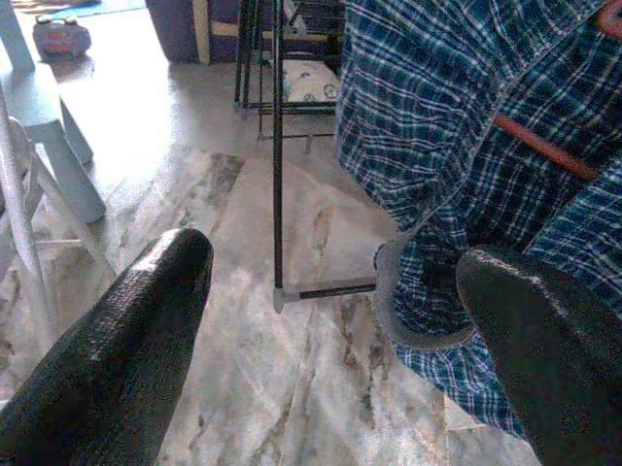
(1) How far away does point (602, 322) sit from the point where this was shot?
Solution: It's about 66mm away.
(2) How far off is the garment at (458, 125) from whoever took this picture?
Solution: It's roughly 233mm from the lens.
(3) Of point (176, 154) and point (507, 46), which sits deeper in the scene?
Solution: Point (176, 154) is more distant.
